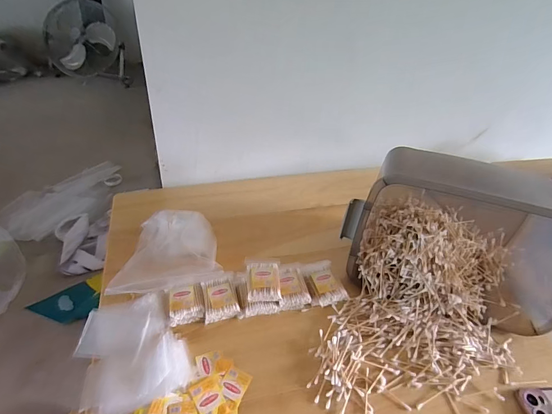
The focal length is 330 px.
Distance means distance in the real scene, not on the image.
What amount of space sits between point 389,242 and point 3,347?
1.158 meters

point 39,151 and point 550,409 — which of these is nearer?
point 550,409

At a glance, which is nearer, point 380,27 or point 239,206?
point 239,206

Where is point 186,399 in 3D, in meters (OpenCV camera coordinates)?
(-0.129, 0.277, 0.473)

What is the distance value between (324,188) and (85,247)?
3.382ft

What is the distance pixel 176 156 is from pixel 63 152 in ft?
4.856

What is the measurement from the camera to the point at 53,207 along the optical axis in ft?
4.805

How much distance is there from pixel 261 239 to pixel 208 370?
31.1 cm

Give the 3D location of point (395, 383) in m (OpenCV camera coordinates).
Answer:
(0.188, 0.277, 0.518)

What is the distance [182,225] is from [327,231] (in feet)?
1.081

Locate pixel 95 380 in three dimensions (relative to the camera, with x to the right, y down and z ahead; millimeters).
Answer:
(-265, 255, 485)

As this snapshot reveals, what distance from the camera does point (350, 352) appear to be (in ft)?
1.775

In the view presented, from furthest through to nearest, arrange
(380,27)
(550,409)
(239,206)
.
(380,27)
(239,206)
(550,409)

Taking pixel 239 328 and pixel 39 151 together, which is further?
pixel 39 151

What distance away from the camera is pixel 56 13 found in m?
2.221

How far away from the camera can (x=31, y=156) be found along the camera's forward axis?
5.756 ft

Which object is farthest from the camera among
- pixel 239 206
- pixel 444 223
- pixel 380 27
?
pixel 380 27

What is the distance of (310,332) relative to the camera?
567 mm

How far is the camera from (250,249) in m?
0.728

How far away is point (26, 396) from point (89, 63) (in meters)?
2.291

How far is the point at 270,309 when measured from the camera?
0.575 meters

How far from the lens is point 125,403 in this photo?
457 mm

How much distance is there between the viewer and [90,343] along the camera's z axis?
519 mm
